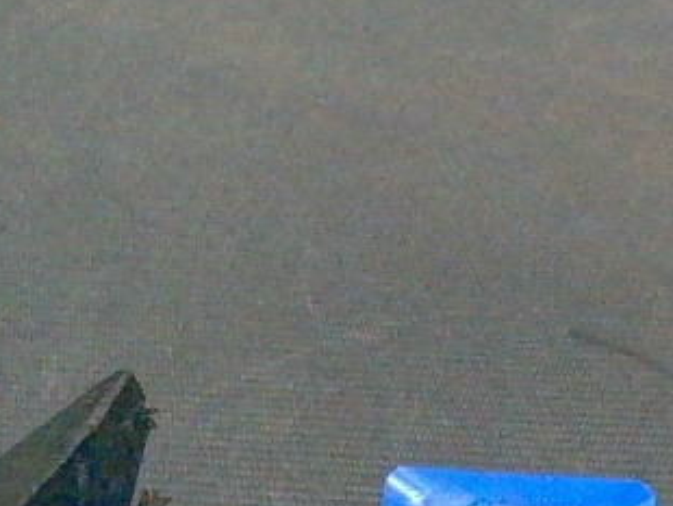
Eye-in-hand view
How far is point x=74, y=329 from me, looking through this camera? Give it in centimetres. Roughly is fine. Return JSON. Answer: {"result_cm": 27}
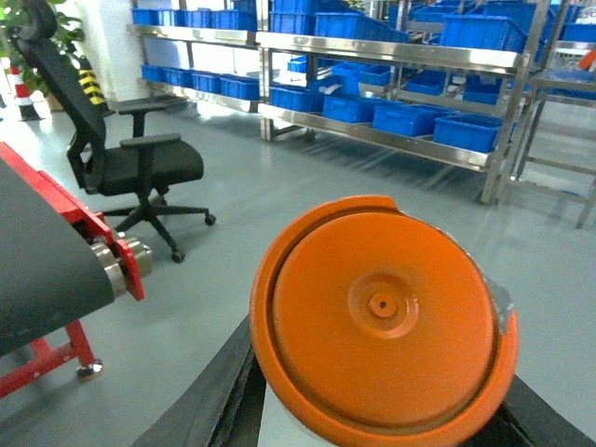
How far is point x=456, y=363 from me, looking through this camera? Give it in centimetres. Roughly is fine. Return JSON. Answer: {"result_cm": 6}
